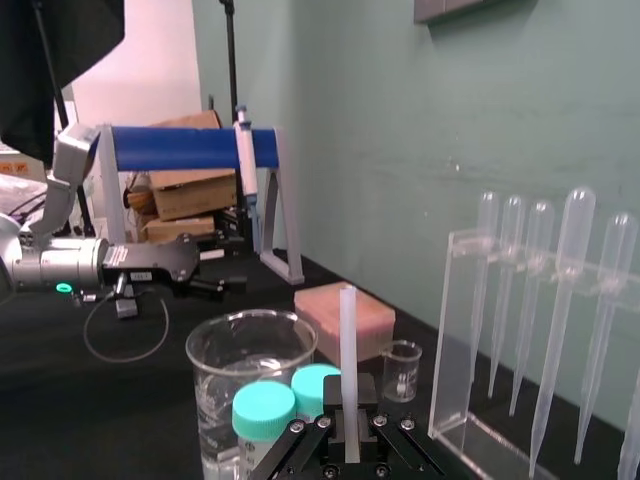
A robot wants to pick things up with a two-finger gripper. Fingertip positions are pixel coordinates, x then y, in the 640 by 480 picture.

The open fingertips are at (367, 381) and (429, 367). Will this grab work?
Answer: Yes

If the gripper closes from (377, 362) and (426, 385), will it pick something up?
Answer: Yes

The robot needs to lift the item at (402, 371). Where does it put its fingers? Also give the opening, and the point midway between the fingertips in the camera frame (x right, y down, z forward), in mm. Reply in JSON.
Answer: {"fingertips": [[371, 371], [429, 378]], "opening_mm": 61, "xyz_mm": [80, 135, 413]}

